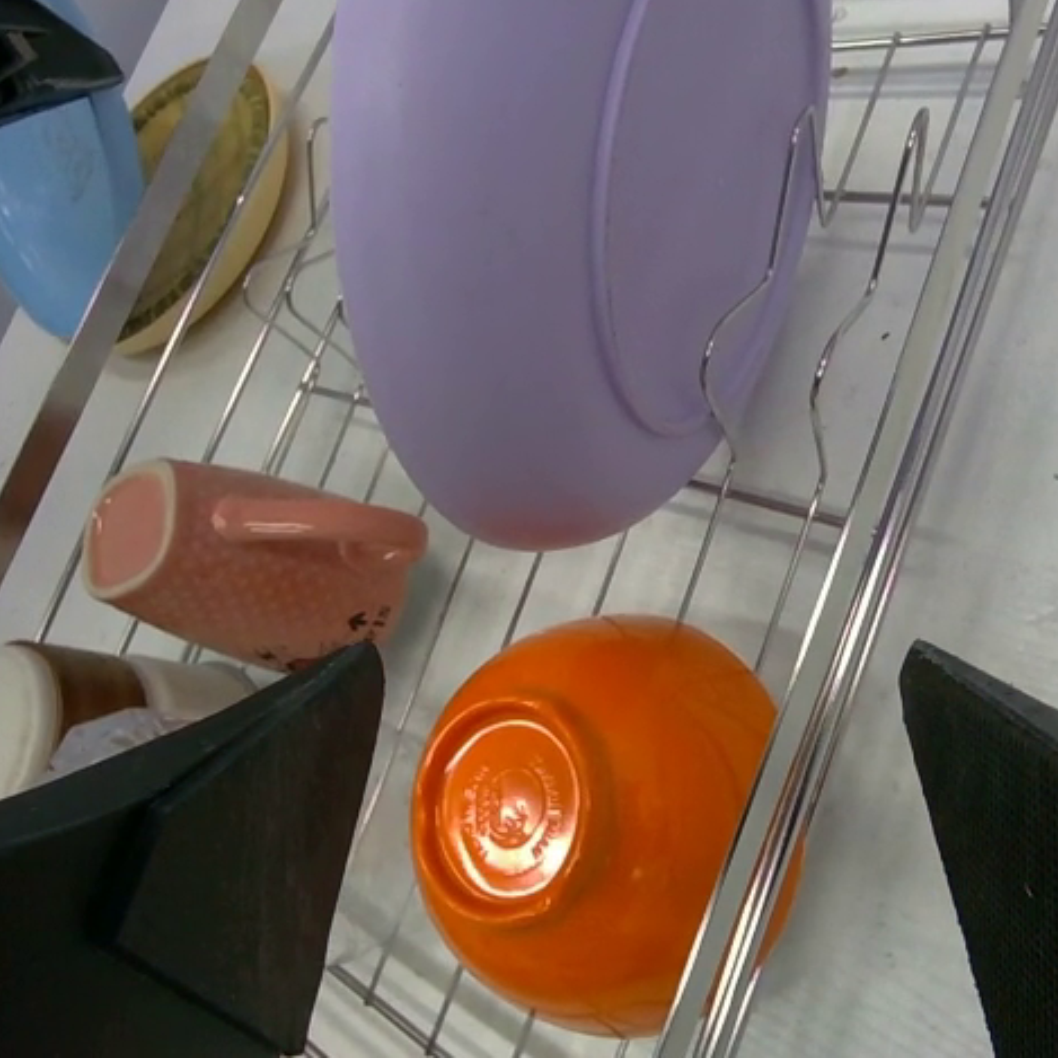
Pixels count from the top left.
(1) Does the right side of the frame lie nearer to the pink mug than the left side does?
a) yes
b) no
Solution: b) no
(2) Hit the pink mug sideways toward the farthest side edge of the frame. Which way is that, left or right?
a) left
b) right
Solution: b) right
